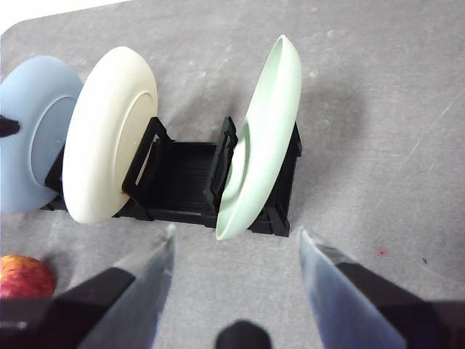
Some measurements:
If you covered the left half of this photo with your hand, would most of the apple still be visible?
no
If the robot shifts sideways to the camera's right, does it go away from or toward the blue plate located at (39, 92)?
away from
